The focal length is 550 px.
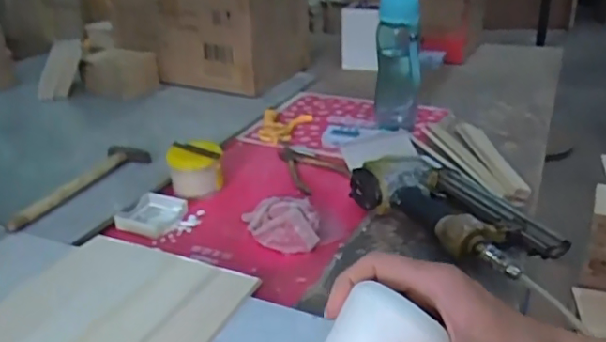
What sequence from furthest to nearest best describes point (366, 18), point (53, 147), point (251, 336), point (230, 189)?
point (366, 18) → point (53, 147) → point (230, 189) → point (251, 336)

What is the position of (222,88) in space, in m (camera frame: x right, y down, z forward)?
(-0.180, -0.184, 1.235)

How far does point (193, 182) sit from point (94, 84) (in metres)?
0.52

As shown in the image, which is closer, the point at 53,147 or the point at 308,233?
the point at 308,233

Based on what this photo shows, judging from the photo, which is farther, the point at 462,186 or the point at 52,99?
the point at 52,99

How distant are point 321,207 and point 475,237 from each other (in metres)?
0.27

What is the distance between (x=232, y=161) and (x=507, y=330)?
0.67 m

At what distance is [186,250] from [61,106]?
60.1cm

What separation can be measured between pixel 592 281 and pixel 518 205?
22.6 centimetres

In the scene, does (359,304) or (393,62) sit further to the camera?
(393,62)

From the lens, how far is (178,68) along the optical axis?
1.22 metres

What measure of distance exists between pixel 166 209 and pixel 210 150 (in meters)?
0.11

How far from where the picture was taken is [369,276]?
12.84 inches

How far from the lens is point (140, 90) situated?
117.5cm

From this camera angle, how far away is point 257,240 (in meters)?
0.69

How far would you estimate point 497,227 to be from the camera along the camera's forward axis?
64.4 centimetres

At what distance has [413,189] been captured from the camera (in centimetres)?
71.0

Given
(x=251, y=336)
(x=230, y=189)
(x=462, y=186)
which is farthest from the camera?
(x=230, y=189)

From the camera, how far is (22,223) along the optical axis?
0.70 meters

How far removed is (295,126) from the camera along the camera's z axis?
41.24 inches

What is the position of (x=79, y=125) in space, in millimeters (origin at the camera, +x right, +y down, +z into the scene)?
(-429, -87, 1054)

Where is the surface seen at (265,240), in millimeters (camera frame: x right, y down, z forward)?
(-48, 87, 687)

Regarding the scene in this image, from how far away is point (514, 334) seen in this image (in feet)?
0.96
